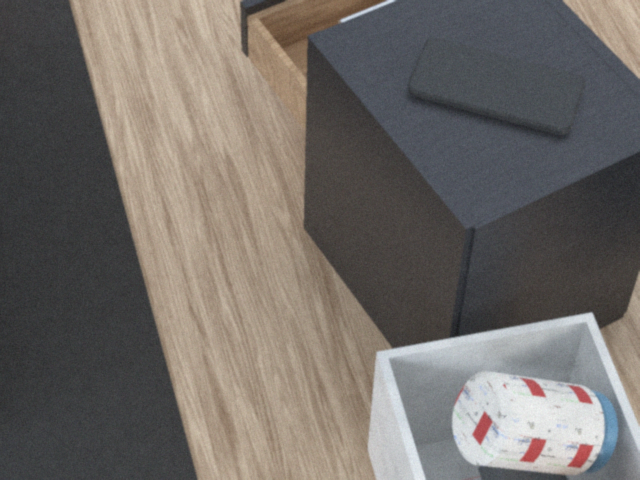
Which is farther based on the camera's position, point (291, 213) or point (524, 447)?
point (291, 213)

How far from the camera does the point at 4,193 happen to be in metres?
2.487

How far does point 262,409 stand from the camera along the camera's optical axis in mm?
1501

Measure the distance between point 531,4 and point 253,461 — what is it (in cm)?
50.9

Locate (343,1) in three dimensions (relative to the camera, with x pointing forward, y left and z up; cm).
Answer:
(165.1, -2.5, 25.8)

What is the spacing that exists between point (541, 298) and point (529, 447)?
8.83 inches

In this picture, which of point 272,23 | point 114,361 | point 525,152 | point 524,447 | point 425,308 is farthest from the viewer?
point 114,361

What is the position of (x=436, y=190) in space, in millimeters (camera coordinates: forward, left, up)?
(1302, -99, 42)

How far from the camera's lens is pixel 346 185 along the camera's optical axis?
1.478 meters

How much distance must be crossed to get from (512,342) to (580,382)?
0.093m

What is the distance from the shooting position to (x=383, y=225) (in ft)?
4.711

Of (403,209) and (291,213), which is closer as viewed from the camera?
(403,209)

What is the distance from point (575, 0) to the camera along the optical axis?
1865 millimetres

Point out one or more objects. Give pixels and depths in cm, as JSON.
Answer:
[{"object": "jar", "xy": [533, 424], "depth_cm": 124.9}]

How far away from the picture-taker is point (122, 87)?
5.775ft

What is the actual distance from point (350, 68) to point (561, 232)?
241mm

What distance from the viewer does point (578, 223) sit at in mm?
1371

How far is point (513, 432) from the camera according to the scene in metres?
1.239
